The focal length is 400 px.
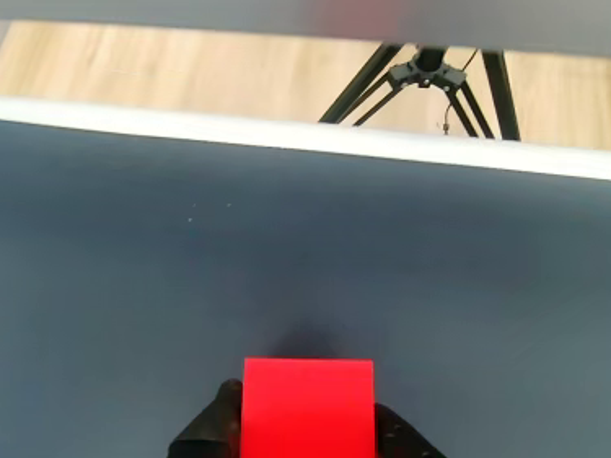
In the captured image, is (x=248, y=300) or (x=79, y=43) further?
(x=79, y=43)

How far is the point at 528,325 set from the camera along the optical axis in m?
0.113

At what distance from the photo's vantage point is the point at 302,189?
0.118 m

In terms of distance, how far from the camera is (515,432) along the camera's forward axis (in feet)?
0.362

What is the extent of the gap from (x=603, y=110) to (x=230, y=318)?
0.952m

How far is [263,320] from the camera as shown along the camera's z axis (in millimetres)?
114

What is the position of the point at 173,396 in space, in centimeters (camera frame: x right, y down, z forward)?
(-3.9, 4.9, 11.2)

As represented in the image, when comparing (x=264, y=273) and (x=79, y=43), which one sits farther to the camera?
(x=79, y=43)

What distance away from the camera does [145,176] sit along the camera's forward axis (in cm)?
11.9

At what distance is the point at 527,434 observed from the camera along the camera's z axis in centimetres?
11.0

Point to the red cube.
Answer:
[307,435]

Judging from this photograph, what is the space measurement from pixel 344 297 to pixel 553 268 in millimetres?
58

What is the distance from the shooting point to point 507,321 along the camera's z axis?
113 mm

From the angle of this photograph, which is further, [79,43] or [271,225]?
[79,43]

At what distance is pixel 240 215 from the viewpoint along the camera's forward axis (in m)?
0.118

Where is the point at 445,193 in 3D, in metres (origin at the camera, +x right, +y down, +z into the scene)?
(0.040, -0.010, 0.118)

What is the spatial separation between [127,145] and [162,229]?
0.028 metres

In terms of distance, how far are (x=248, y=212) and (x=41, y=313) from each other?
7.0 centimetres
